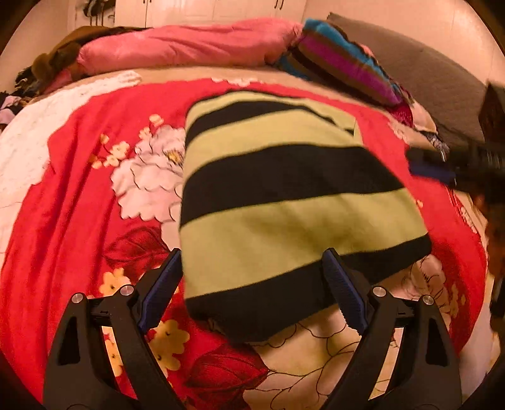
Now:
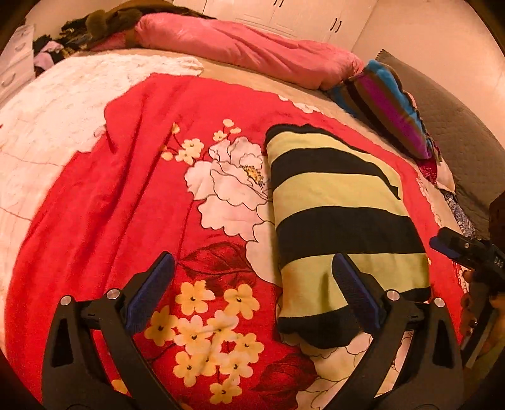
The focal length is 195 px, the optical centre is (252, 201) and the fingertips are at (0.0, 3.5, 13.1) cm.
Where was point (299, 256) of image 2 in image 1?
[190, 219]
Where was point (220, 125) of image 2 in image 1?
[147, 122]
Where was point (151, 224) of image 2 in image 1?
[82, 226]
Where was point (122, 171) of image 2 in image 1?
[59, 188]
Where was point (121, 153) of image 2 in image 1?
[58, 174]
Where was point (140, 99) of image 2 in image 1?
[74, 123]
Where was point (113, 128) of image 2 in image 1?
[53, 155]
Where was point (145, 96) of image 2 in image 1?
[79, 119]
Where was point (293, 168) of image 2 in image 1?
[199, 133]
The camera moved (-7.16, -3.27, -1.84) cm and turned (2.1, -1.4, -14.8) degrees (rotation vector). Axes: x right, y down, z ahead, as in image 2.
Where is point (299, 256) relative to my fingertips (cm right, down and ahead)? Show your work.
Match in image 1: (190, 219)
Lens distortion: small
Without the rotation = (190, 219) rotated by (-2.1, 1.4, 14.8) degrees = (192, 210)
Disparity in x = 192 - 299 = -107 px
Pixels from centre = 192 - 252 = -60 px
Depth = (focal length * move right - pixels from centre * move ahead) / disparity = (195 * (-7.16) - (-60) * (-1.84)) / (-107) = (-1396.2 - 110.4) / (-107) = -1506.6 / (-107) = 14.1 cm
Right of the camera: about 3.5 cm
Down from the camera: about 4.2 cm
From the fingertips = (right, down, depth) - fingertips = (3.5, 4.2, 14.1) - (0.0, 3.5, 13.1) = (3.5, 0.7, 1.0) cm
Between the fingers? maybe
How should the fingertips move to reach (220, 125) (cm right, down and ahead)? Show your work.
Match in image 1: (147, 122)
Lens distortion: too large to triangulate
Depth: about 27.0 cm
Right of the camera: about -4.7 cm
Down from the camera: about -11.2 cm
From the fingertips = (right, down, depth) - fingertips = (-4.7, -11.2, 27.0) - (0.0, 3.5, 13.1) = (-4.7, -14.7, 13.9) cm
Between the fingers? no
